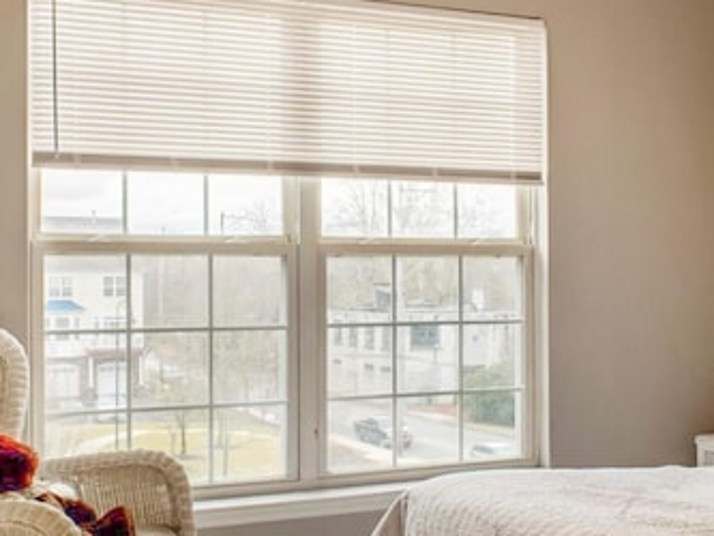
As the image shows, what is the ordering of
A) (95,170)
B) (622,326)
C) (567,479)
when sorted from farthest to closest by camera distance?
(622,326), (95,170), (567,479)

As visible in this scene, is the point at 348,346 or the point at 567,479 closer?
the point at 567,479

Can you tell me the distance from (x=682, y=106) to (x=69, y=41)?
2.38 meters

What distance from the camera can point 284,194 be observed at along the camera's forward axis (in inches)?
149

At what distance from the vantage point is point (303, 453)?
12.3 feet

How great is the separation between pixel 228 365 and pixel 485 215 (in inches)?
45.3

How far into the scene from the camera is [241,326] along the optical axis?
3687 millimetres

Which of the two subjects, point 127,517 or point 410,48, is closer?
point 127,517

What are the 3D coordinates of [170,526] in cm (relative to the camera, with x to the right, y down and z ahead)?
(-53, 73, 299)

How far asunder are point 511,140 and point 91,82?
1537 mm

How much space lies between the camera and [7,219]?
334 cm

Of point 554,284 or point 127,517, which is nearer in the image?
point 127,517

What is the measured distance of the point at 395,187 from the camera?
3938mm

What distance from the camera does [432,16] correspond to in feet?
12.8

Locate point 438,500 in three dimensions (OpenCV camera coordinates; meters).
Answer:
(0.20, 0.58, 2.62)

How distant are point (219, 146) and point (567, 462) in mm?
1761

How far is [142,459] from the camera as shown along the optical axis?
2.99 m

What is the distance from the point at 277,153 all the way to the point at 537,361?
1282 millimetres

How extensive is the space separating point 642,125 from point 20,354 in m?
2.52

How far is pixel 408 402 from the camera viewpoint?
3.92 metres

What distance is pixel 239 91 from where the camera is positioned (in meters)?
3.64

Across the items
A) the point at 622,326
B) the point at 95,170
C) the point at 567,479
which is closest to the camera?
the point at 567,479

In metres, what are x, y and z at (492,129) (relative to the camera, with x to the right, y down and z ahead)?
(0.50, -0.51, 4.00)
